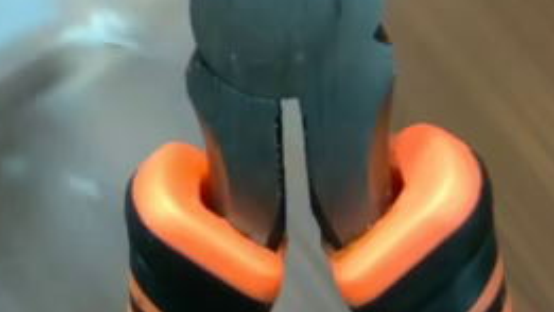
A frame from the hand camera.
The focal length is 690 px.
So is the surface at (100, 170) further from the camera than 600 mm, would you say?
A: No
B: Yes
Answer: A
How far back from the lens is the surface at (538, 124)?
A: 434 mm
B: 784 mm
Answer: A
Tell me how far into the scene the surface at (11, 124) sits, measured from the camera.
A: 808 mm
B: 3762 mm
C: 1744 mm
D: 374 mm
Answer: D
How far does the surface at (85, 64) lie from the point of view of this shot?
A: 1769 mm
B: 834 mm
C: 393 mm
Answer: C
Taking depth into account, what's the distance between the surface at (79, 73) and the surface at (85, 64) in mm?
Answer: 6 mm
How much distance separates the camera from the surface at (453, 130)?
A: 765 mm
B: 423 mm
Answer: B
